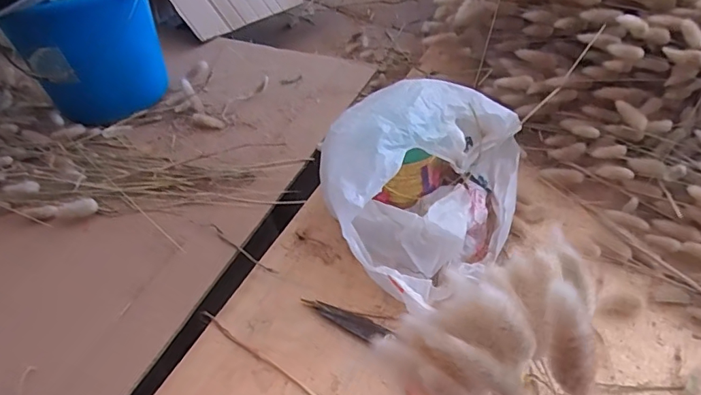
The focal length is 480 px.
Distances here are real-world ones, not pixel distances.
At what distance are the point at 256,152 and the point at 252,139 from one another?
35mm

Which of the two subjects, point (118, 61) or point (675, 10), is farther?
point (118, 61)

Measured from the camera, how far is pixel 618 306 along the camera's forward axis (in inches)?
18.33

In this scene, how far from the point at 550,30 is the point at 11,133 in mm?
741

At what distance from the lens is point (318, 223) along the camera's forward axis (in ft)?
1.917

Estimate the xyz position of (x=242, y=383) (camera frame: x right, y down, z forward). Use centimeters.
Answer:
(-9.9, 17.1, 44.7)

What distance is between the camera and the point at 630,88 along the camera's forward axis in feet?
1.903

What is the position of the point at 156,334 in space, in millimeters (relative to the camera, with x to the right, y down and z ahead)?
(-181, 128, 453)

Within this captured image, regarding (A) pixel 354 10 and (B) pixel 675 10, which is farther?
(A) pixel 354 10

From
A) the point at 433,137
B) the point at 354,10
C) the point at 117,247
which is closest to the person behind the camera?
the point at 433,137

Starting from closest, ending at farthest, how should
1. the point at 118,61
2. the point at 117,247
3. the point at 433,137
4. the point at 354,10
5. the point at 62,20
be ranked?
the point at 433,137 → the point at 117,247 → the point at 62,20 → the point at 118,61 → the point at 354,10

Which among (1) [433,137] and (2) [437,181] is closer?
(1) [433,137]

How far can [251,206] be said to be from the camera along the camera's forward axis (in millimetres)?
572

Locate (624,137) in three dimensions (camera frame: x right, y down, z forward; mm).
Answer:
(332, -72, 588)

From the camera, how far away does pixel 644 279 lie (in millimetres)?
497

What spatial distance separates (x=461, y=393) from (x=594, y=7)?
55.2 cm

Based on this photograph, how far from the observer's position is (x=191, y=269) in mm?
501

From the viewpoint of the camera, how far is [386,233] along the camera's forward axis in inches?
20.00

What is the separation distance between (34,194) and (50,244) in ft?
0.247

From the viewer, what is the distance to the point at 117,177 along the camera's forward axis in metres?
0.588

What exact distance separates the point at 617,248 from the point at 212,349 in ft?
1.392

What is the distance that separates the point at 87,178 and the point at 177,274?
20.6 cm

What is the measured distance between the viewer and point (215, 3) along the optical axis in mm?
929
